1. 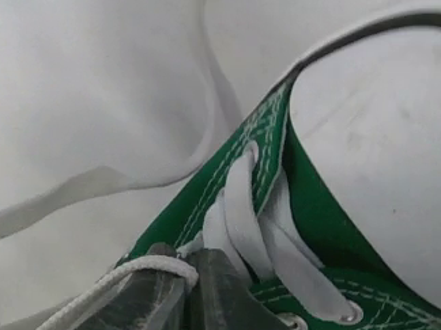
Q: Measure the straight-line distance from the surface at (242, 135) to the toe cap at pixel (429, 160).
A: 5.9 cm
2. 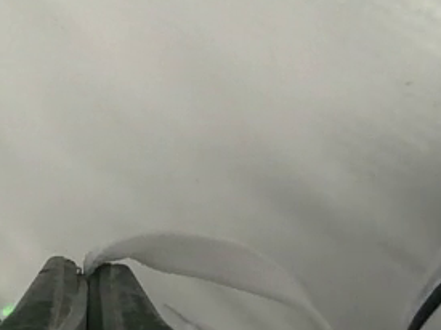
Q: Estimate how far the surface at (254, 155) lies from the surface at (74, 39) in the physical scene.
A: 10.4 cm
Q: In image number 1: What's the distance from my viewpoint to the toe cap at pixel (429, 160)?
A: 12.7 cm
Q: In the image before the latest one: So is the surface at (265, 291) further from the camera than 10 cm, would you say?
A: Yes
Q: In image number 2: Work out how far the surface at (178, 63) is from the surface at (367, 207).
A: 8.6 cm
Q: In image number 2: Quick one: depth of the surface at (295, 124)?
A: 22.9 cm
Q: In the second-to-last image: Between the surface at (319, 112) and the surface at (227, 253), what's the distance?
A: 4.8 cm
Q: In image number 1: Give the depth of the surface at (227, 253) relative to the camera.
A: 16.4 cm
